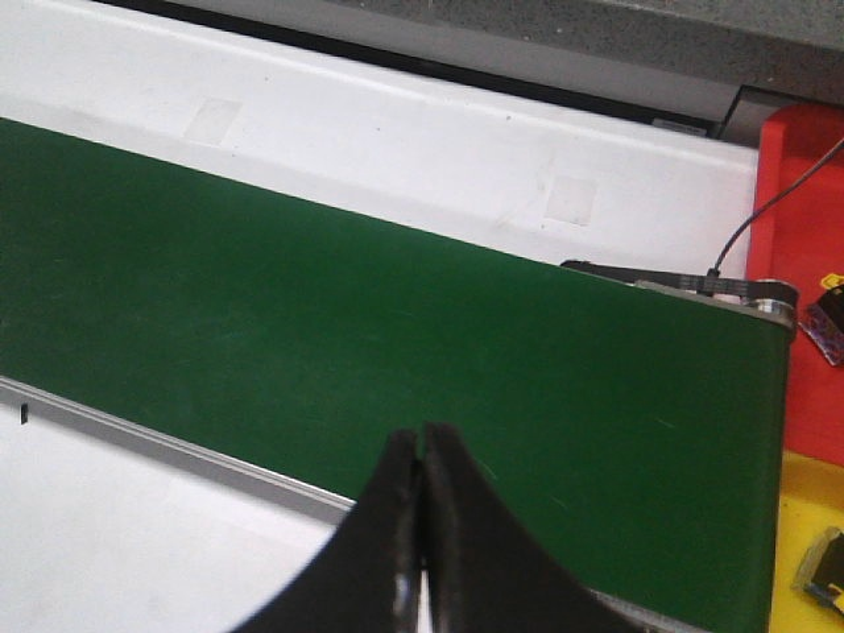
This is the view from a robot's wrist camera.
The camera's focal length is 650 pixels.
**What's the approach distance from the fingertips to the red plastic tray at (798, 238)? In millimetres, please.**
314

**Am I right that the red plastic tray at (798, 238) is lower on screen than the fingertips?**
no

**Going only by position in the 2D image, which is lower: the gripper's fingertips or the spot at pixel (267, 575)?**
the spot at pixel (267, 575)

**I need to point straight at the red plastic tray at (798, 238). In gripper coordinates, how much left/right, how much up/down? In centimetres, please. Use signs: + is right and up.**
24, -4

